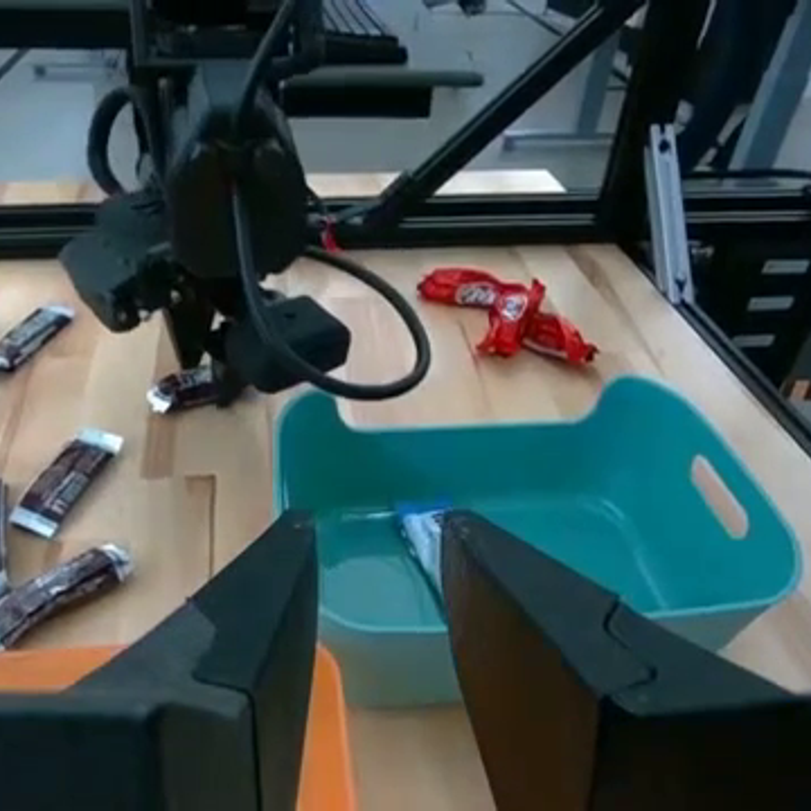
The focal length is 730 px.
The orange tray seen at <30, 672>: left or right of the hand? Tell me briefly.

Left!

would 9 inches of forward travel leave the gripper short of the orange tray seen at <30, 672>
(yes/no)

No.

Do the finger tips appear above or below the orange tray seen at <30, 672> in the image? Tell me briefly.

The finger tips appear above the orange tray seen at <30, 672> in the image.

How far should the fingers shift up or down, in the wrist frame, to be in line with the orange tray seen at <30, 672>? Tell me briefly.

That's 4.7 inches down, gripper frame.

